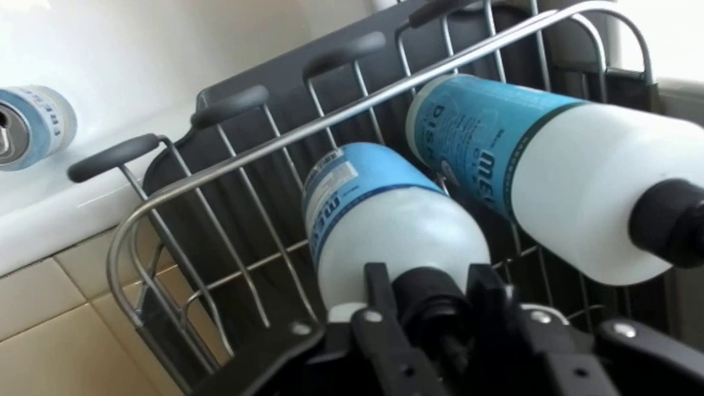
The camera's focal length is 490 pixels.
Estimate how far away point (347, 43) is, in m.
0.222
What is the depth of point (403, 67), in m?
0.314
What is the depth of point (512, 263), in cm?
39.4
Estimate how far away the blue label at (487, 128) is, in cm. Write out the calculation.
Actual size ≈ 5.6 cm
Edge pixels: (454, 183), (513, 86)
Size in pixels = sqrt((513 - 454)^2 + (183 - 86)^2) = 114 px
Depth = focal length * actual size / size in pixels = 490 * 5.6 / 114 = 24.1 cm
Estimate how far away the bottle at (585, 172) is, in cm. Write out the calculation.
Actual size ≈ 6.4 cm
Edge pixels: (567, 261), (600, 104)
Size in pixels = sqrt((600 - 567)^2 + (261 - 104)^2) = 160 px
Depth = focal length * actual size / size in pixels = 490 * 6.4 / 160 = 19.6 cm
